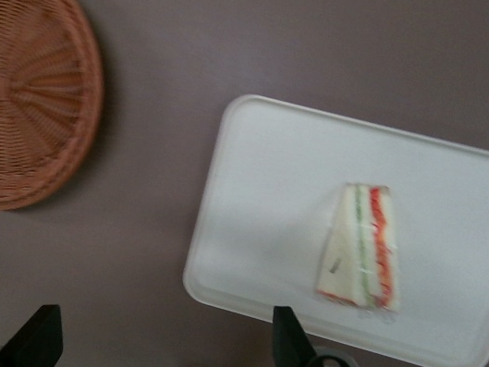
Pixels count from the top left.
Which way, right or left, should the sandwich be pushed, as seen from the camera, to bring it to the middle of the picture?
left
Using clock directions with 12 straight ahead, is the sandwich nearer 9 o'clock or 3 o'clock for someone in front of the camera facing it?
9 o'clock
